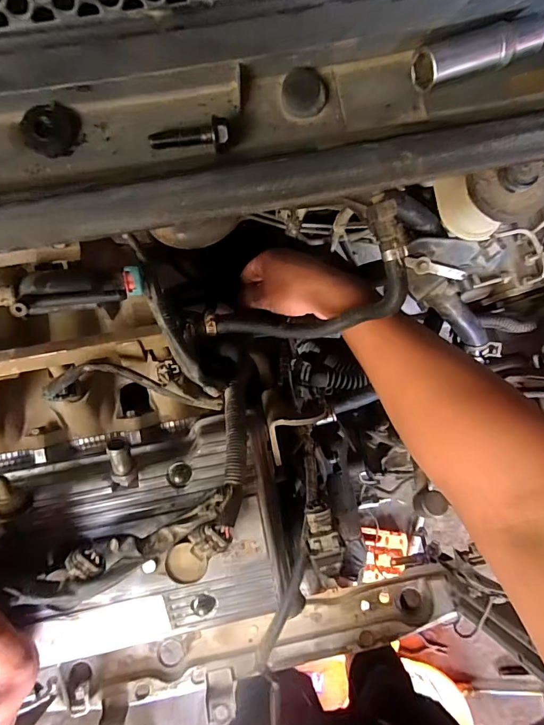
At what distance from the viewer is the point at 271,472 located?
1.310 feet

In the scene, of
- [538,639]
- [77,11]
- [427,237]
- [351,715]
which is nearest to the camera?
[77,11]

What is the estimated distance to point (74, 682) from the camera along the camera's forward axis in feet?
2.480

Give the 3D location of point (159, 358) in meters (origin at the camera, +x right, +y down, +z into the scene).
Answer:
(-0.098, -0.004, 0.367)

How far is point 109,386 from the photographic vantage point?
16.01 inches

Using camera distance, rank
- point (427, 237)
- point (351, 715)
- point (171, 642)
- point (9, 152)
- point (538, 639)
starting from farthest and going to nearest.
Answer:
point (171, 642), point (351, 715), point (427, 237), point (538, 639), point (9, 152)

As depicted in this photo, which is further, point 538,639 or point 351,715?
point 351,715

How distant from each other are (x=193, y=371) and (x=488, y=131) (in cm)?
25.6

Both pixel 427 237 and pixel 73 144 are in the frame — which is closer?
pixel 73 144

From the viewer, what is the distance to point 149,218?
0.146m

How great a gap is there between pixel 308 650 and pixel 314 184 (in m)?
0.848

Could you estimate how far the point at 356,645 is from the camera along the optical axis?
0.779 m

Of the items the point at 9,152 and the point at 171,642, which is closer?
the point at 9,152

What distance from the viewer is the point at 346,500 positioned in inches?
18.98

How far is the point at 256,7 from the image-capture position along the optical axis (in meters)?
0.121

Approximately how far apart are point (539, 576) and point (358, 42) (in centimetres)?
30.0

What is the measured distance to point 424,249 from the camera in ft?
1.145

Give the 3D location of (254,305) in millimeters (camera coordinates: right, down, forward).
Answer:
(-20, -66, 483)

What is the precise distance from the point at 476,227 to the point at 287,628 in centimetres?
75.4

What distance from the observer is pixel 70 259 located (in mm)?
308

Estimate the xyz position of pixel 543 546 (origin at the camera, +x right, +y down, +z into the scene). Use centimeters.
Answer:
(16.5, 11.2, 26.1)

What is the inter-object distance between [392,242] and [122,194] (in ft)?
0.711

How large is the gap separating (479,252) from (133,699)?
35.12 inches
